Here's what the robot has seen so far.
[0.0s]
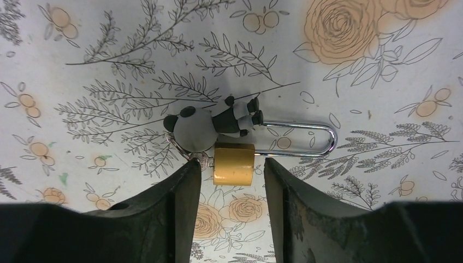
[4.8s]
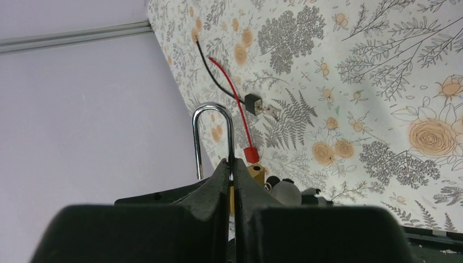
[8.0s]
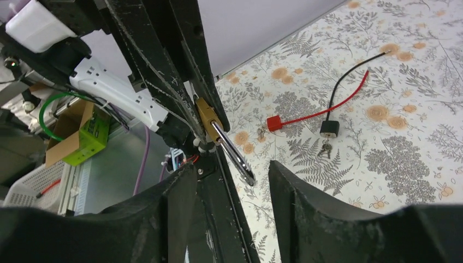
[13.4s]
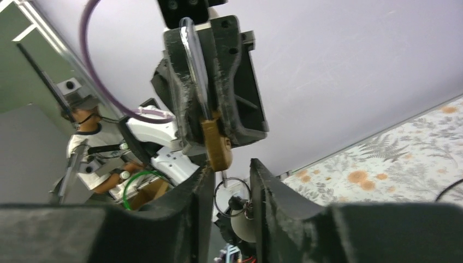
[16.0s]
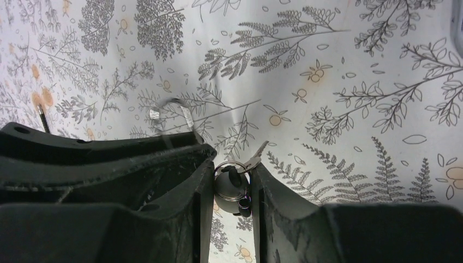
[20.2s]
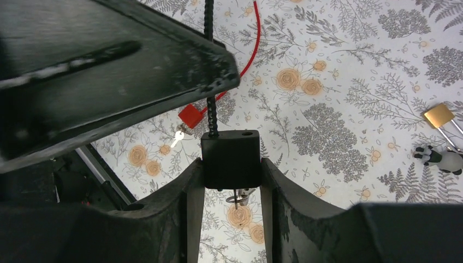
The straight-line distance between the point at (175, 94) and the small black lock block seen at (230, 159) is 5.9 centimeters.
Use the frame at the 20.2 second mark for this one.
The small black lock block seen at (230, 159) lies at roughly 13.1 centimeters from the camera.
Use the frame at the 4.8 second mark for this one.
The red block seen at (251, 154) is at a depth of 52.1 centimeters.
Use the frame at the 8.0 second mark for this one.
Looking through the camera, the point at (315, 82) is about 58.9 centimeters away.
